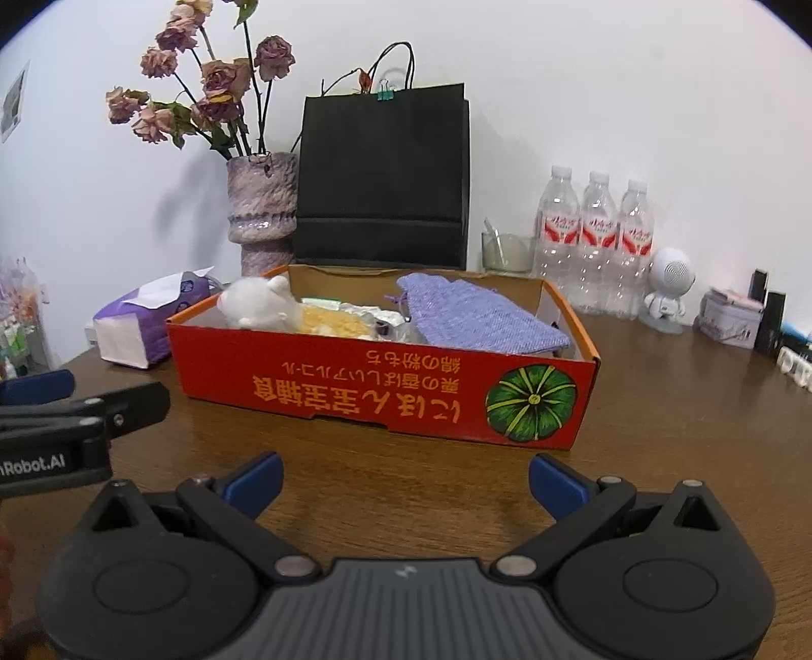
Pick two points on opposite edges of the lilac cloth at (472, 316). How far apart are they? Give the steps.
Physical size ≈ 12.5 cm
Edge pixels: (408, 306), (559, 330)
Apparent size = √((559 − 408)² + (330 − 306)²) = 153 px
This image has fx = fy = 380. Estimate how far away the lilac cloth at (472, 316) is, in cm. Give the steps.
Distance = focal length × physical size ÷ apparent size = 380 × 12.5 ÷ 153 = 31.0 cm
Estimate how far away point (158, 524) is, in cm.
6.0
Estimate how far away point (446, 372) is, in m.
0.235
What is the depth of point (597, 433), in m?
0.266
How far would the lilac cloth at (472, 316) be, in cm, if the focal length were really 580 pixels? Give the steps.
Distance = focal length × physical size ÷ apparent size = 580 × 12.5 ÷ 153 = 47.4 cm
